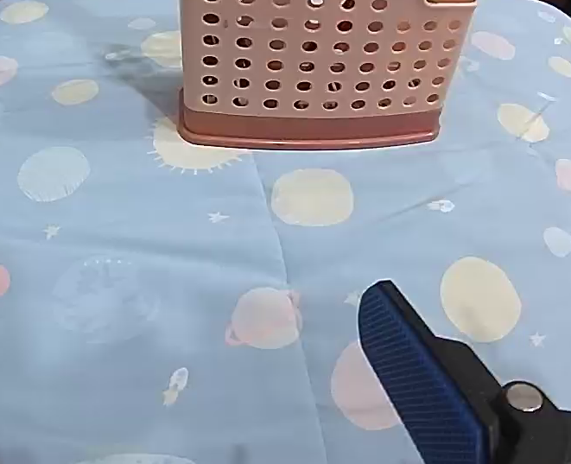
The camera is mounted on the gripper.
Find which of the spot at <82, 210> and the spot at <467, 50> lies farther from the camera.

the spot at <467, 50>

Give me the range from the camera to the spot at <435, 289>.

about 29.2 centimetres

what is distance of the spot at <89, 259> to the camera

about 27.2 centimetres

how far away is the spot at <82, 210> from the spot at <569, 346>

about 29.9 centimetres

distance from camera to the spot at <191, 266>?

about 28.1 centimetres

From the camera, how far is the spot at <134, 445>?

about 21.9 centimetres

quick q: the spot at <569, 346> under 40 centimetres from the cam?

yes

